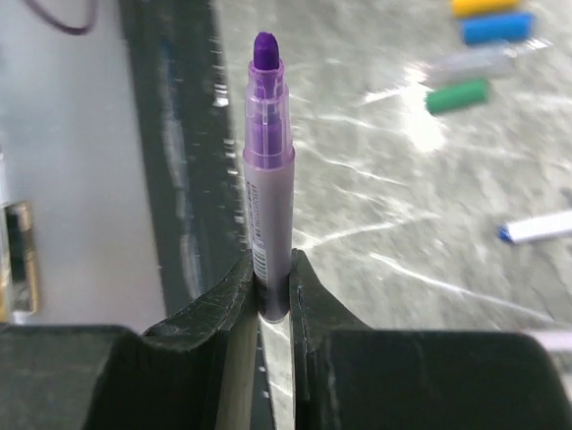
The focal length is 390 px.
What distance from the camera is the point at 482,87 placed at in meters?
0.19

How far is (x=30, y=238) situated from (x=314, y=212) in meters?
0.49

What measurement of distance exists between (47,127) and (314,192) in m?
0.42

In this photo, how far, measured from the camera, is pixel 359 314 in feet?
0.84

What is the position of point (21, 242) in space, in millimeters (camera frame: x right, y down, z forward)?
(-391, 41, 568)

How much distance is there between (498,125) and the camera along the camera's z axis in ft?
0.65

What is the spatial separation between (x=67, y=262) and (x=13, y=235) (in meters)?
0.16

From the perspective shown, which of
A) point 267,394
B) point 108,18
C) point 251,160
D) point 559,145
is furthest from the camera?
point 108,18

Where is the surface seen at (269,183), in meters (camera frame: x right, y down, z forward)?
(-0.004, -0.007, 0.088)

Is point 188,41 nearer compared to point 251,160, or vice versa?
point 251,160

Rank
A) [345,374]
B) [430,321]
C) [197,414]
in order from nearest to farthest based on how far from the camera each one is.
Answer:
[345,374] → [197,414] → [430,321]

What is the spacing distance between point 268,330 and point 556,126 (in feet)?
0.76

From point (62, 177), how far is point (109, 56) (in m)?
0.18

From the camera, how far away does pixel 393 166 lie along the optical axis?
23.4 centimetres

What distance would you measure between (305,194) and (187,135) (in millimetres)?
132

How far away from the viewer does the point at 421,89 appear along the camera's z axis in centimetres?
22.0

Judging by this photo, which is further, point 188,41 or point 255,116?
point 188,41

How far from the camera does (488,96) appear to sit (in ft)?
0.66

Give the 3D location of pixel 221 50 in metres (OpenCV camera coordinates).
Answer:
(-0.052, -0.133, 0.310)

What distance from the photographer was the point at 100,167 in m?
0.43

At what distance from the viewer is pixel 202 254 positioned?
340mm

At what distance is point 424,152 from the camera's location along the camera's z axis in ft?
0.73

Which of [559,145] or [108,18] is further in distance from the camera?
[108,18]
